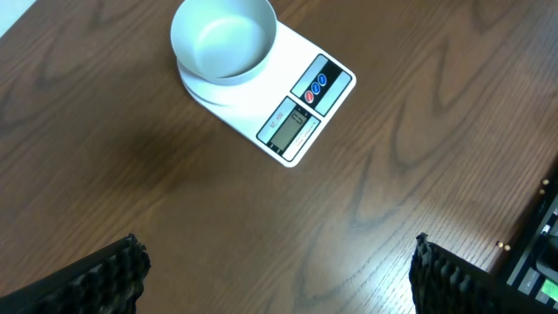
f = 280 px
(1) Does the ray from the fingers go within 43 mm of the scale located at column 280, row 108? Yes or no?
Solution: yes
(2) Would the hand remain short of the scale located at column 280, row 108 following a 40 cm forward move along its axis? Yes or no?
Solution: no
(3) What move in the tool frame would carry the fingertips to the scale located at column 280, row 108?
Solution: left 2 mm / down 32 mm / forward 282 mm
